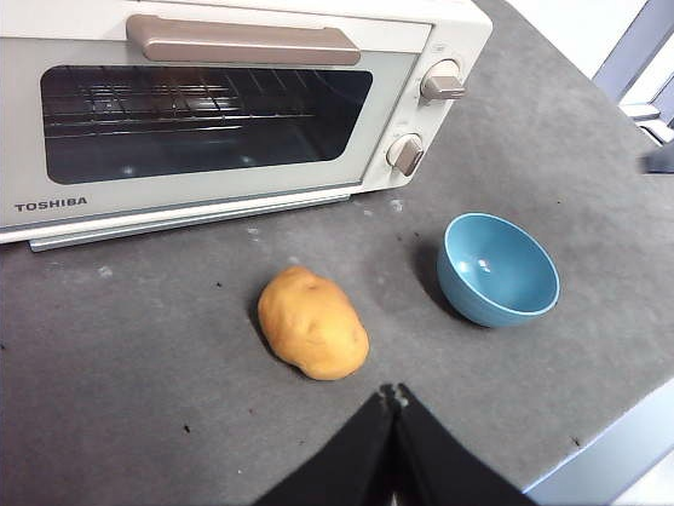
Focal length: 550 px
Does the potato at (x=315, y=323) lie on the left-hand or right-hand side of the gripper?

Left.

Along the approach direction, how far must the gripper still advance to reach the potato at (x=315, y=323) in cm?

25.5 centimetres.

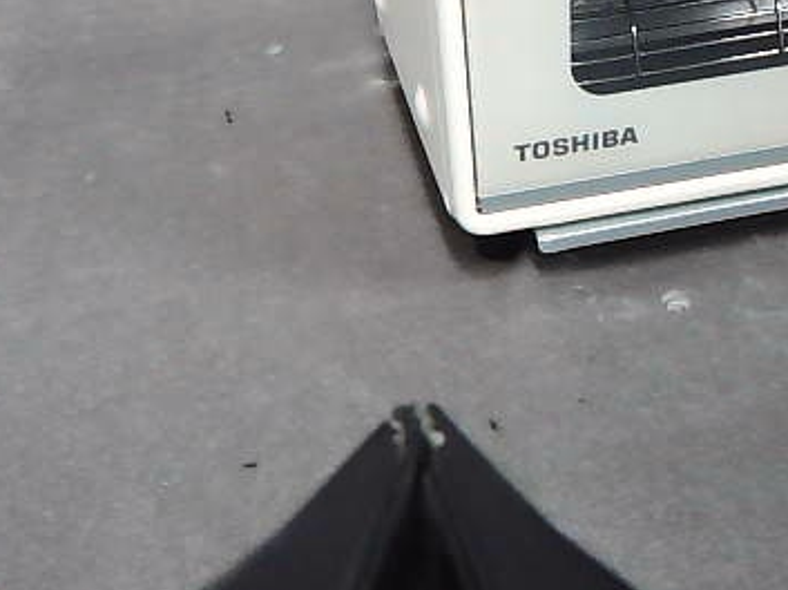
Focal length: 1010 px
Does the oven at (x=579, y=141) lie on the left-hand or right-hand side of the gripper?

Right.

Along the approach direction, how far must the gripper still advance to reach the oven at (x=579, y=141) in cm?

21.7 centimetres.

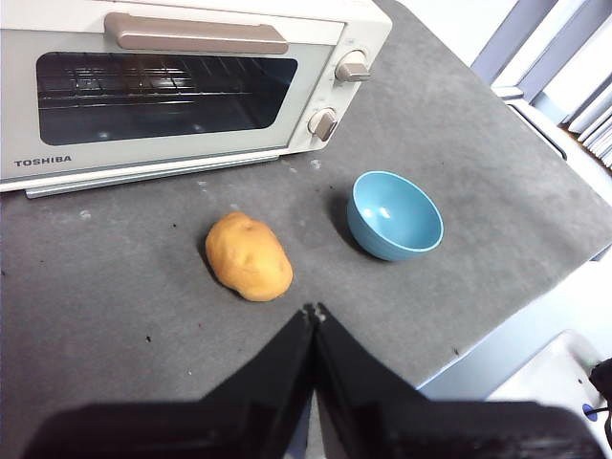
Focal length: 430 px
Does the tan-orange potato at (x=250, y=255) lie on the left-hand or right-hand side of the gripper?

Left.

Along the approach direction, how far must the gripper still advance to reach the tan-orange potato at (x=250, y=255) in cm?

25.6 centimetres.

